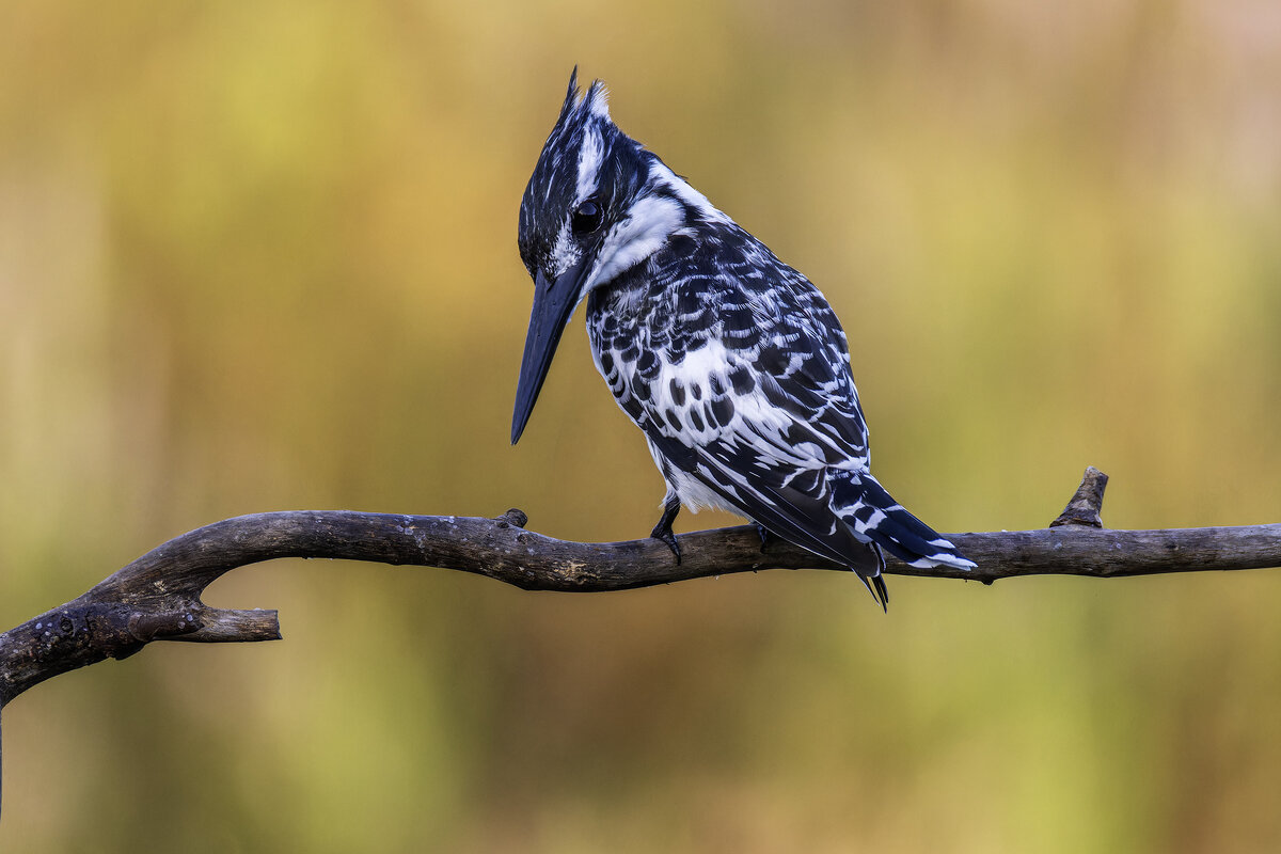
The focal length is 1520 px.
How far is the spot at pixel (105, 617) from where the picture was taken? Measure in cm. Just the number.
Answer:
40.8
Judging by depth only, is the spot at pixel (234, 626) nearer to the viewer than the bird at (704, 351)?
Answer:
Yes
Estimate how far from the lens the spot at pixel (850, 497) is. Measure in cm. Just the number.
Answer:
43.8
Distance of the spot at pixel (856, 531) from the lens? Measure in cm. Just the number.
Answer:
43.1
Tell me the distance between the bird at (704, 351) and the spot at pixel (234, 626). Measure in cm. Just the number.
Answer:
16.2
